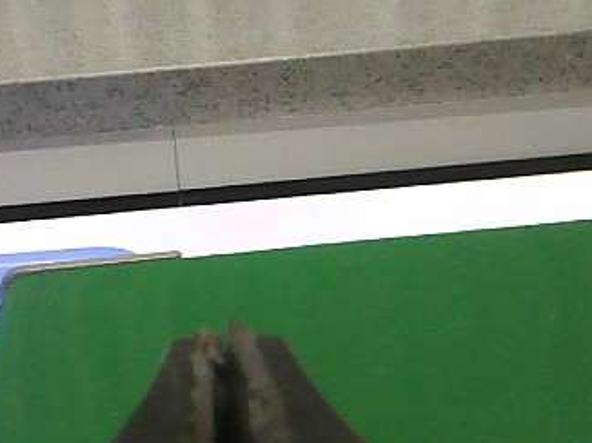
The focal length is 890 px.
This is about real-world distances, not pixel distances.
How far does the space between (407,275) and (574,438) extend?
10.0cm

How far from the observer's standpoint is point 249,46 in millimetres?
553

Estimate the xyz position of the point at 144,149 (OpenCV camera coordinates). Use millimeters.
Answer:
(-95, -45, 554)

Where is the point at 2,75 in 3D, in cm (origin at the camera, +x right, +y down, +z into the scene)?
(-17.9, -8.9, 53.1)

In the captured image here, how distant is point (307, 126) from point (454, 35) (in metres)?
0.104

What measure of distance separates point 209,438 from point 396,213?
44.2 cm

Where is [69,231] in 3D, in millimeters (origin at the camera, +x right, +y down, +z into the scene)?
(-139, 6, 540)

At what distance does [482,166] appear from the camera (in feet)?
1.922

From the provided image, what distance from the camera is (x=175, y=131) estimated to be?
1.803ft

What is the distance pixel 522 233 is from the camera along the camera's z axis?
1.255 feet

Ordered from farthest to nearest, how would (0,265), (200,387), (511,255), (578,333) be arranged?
(0,265) → (511,255) → (578,333) → (200,387)

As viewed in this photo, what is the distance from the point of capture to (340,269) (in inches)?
14.36

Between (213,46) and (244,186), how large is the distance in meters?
0.092

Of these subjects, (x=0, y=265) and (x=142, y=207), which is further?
(x=142, y=207)

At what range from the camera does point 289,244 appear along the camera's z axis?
1.669 feet

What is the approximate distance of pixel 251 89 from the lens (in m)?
0.540

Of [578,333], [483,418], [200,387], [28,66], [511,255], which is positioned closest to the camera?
[200,387]

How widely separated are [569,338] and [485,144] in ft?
0.911

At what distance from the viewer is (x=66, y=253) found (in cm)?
45.8

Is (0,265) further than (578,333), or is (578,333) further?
(0,265)

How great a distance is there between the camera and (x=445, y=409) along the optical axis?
288 mm

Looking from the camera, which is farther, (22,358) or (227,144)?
(227,144)

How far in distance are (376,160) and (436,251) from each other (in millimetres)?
210
